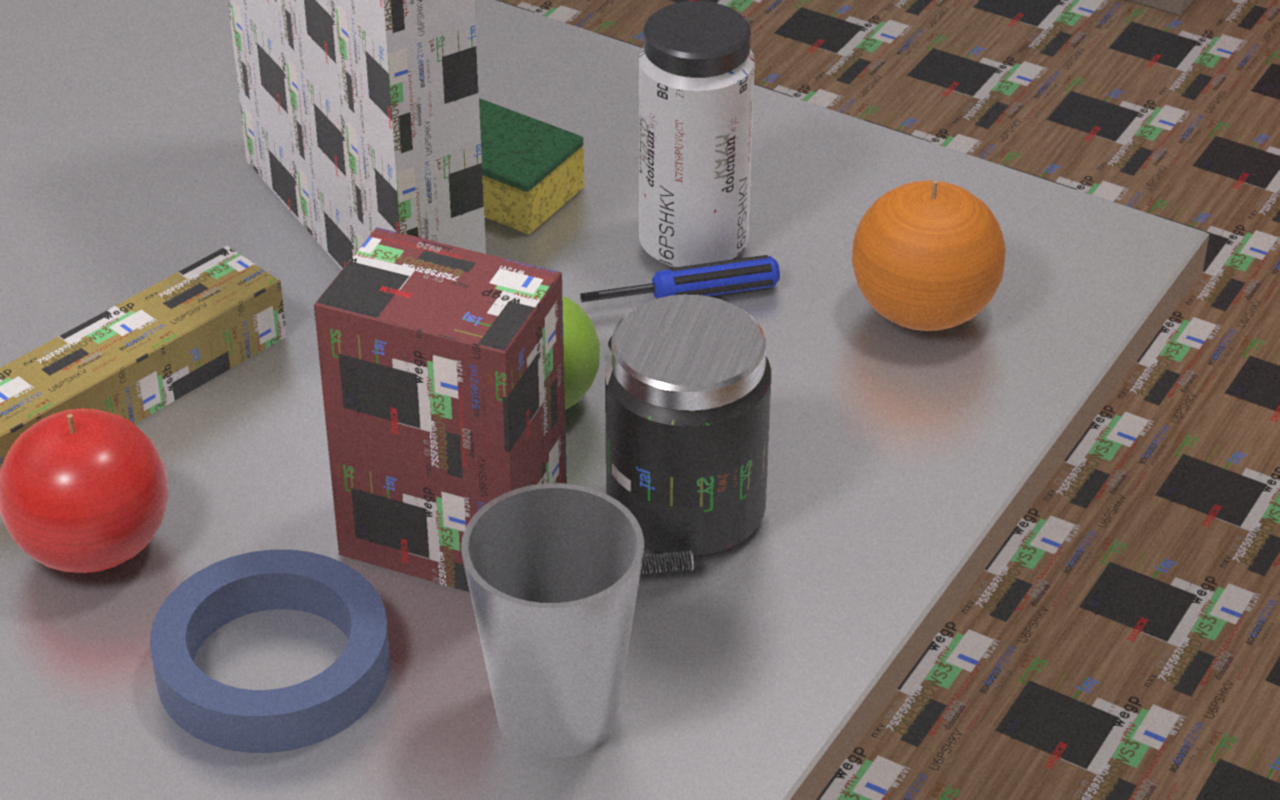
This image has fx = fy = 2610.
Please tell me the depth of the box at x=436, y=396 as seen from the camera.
~3.9 ft.
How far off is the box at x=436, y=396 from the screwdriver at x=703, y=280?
~0.9 ft.
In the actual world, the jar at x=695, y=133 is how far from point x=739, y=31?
~0.2 ft.
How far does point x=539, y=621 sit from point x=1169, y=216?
~6.2 ft.
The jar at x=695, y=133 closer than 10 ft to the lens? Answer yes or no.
Yes.
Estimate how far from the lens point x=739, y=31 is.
~4.5 ft.
